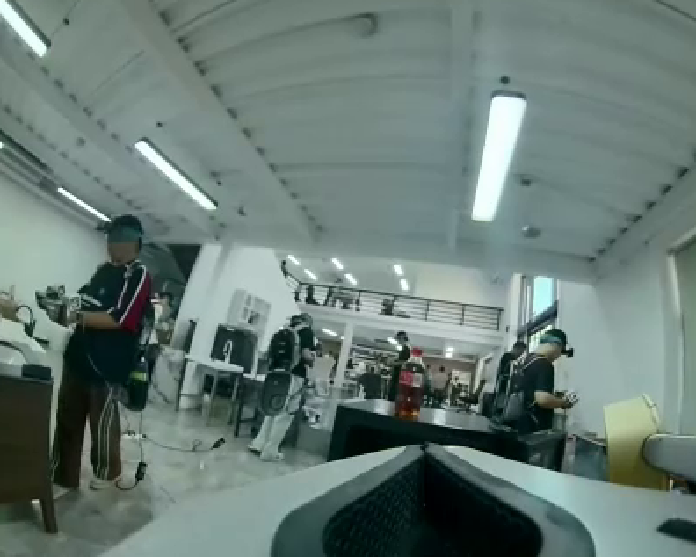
Need the farther of the red bottle at <410, 389> and pixel <227, 217> from the camera.
pixel <227, 217>
What distance separates the red bottle at <410, 389> from pixel <435, 90>?
1.80m
How far does the camera sit from pixel <250, 206>?
3.56m
How far does pixel <250, 206> sit from pixel <257, 181>?
0.81m
Find the distance between pixel <227, 217> and pixel <275, 466>.
3.40m
Please tell me the depth of pixel <410, 382> as seen from the camera.
0.55m
Looking at this photo, what's the depth of pixel <435, 90>?
1.50m
From this vantage point, how far off is pixel <188, 157>?
2.78m
